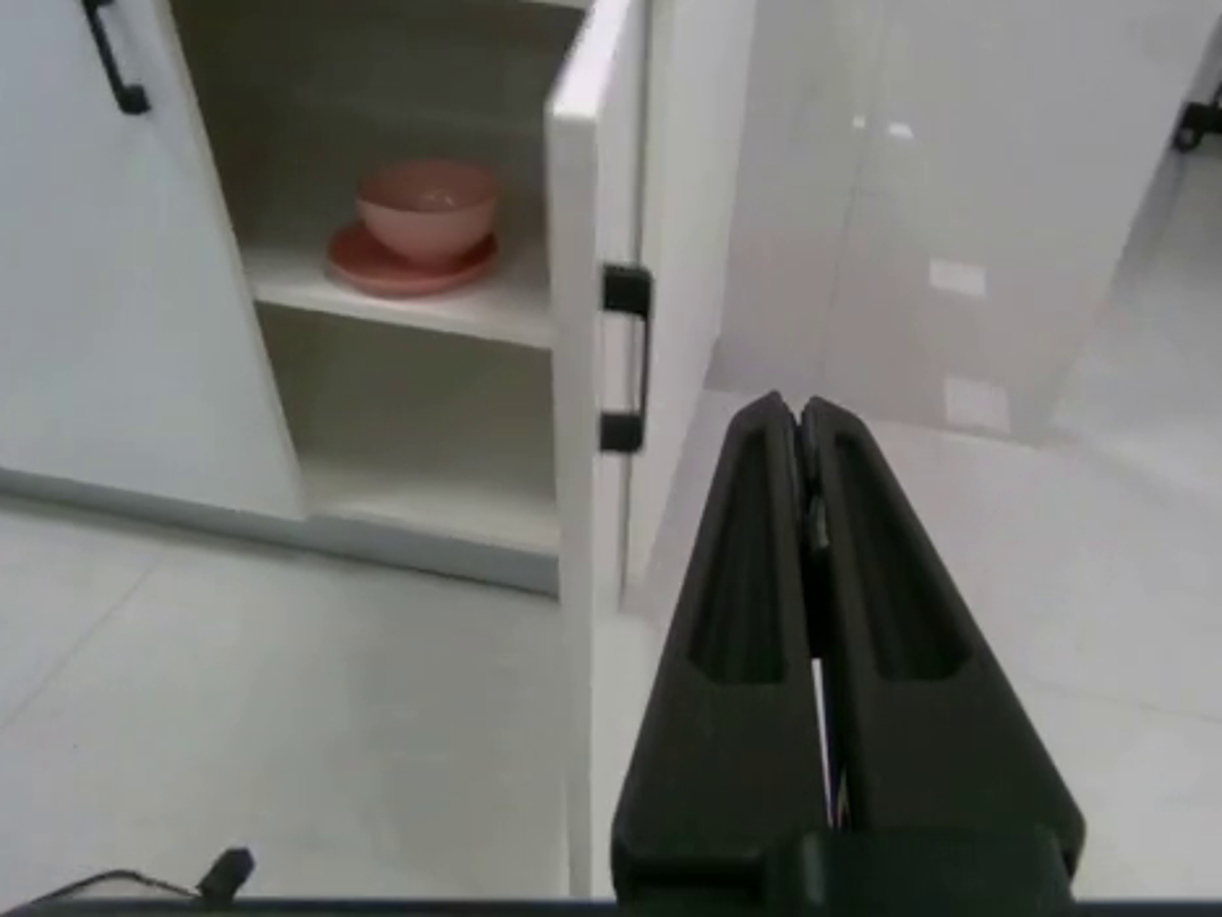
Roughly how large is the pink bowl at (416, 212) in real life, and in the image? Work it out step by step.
Physical size ~ 12.4 cm
Opposite edges: (361, 212), (494, 212)
Size in the image = 494 - 361 = 133 px
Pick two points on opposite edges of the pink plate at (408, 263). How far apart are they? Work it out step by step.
Physical size ~ 15.4 cm
Opposite edges: (331, 256), (484, 271)
Size in the image = sqrt((484 - 331)**2 + (271 - 256)**2) = 154 px
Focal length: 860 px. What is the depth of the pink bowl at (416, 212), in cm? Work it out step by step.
Distance = focal length * physical size / size in the image = 860 * 12.4 / 133 = 80.2 cm
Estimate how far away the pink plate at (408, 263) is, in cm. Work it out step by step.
Distance = focal length * physical size / size in the image = 860 * 15.4 / 154 = 86.0 cm
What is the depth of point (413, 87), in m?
1.163
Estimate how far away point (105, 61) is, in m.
0.653
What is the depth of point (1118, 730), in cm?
99.6
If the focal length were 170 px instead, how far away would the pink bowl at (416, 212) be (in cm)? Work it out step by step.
Distance = focal length * physical size / size in the image = 170 * 12.4 / 133 = 15.8 cm
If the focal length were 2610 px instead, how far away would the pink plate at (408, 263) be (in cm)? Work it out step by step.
Distance = focal length * physical size / size in the image = 2610 * 15.4 / 154 = 261.0 cm
